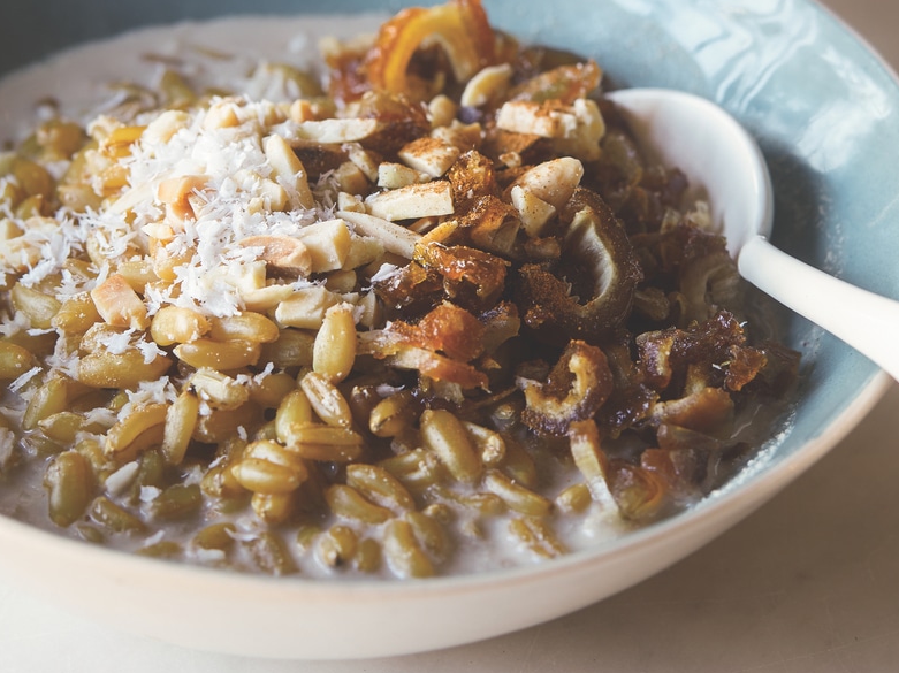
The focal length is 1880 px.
At full length, the chopped nut at column 413, row 201 measures close to 1.3 centimeters.
In this image, the depth of the chopped nut at column 413, row 201 is roughly 28.5 centimeters.
The real-world width of the chopped nut at column 413, row 201 is close to 0.5 centimeters.
